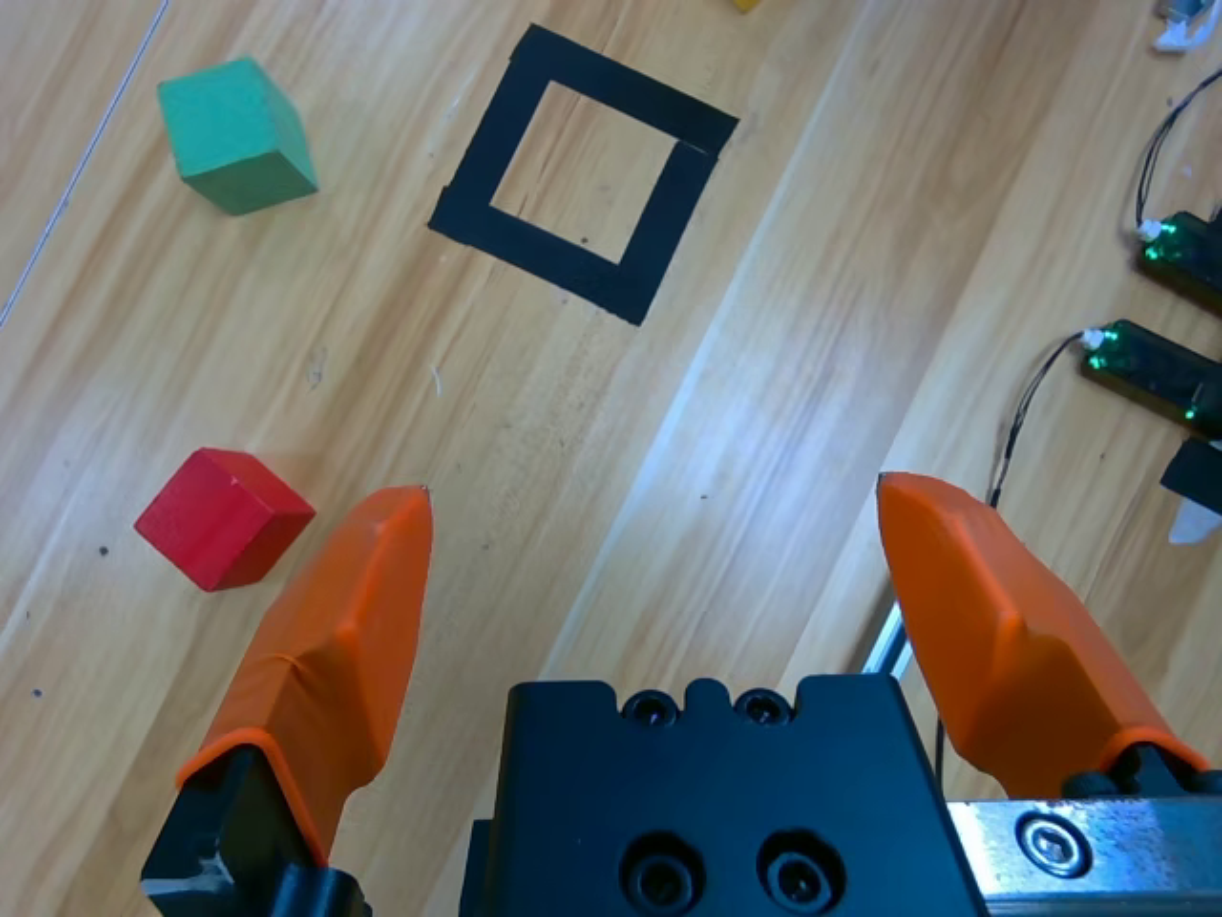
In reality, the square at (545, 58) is 100mm wide.
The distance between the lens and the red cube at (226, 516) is 281mm.
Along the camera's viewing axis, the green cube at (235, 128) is 289mm out.
